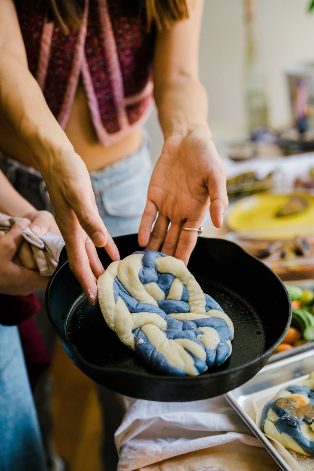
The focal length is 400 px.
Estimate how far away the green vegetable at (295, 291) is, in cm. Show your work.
Edge pixels: (287, 290), (302, 291)
Actual size: about 3.7 cm
Size in pixels = sqrt((302 - 287)^2 + (291 - 290)^2) = 15 px
Distance = focal length * actual size / size in pixels = 400 * 3.7 / 15 = 98.7 cm
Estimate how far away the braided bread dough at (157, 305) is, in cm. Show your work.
Edge pixels: (114, 262), (206, 370)
Actual size: about 23.5 cm
Size in pixels = sqrt((206 - 114)^2 + (370 - 262)^2) = 142 px
Distance = focal length * actual size / size in pixels = 400 * 23.5 / 142 = 66.2 cm
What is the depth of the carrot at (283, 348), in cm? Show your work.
Edge pixels: (274, 351), (292, 346)
Actual size: about 3.7 cm
Size in pixels = sqrt((292 - 274)^2 + (351 - 346)^2) = 19 px
Distance = focal length * actual size / size in pixels = 400 * 3.7 / 19 = 77.9 cm
